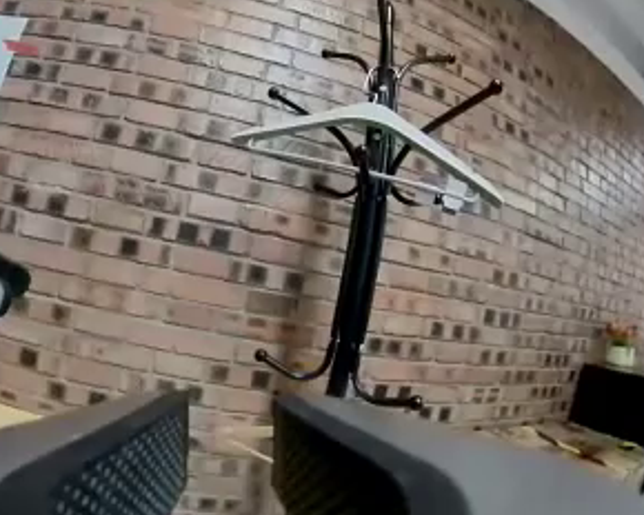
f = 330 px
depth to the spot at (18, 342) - 51.9 centimeters
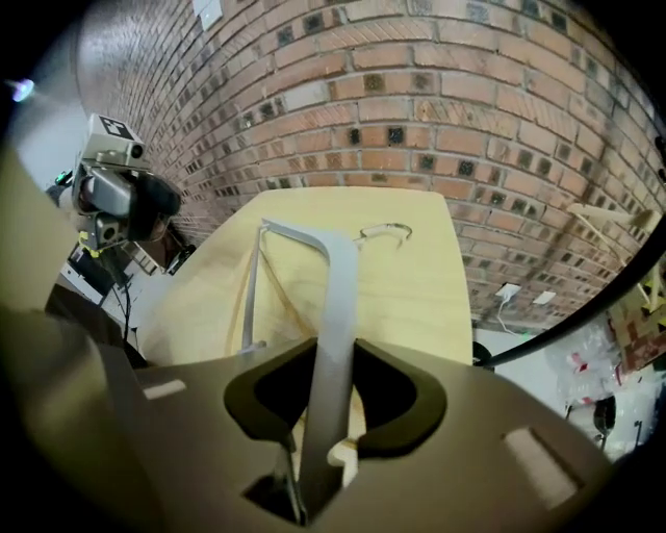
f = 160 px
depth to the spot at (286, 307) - 20.3 centimeters
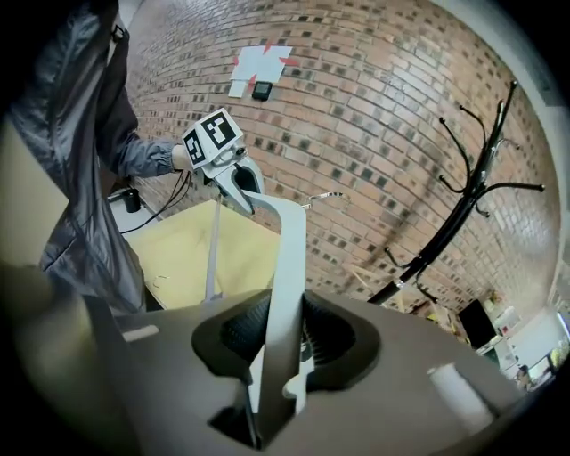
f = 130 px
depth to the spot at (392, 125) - 37.6 centimeters
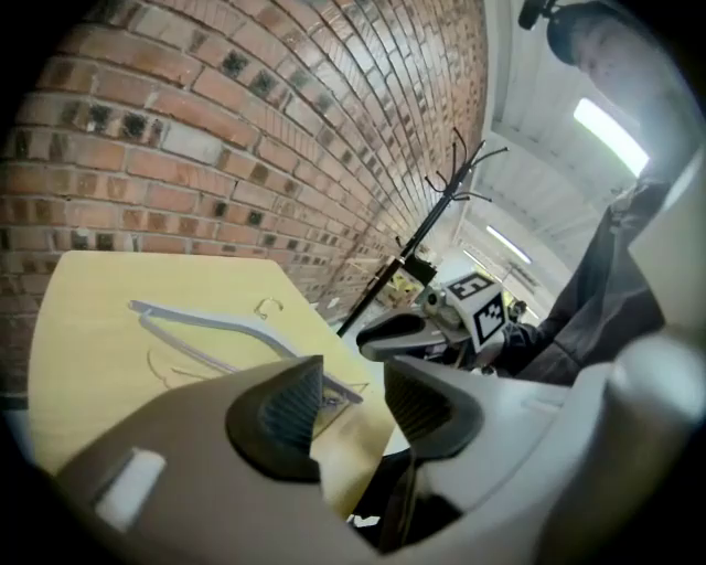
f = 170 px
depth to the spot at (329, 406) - 25.2 centimeters
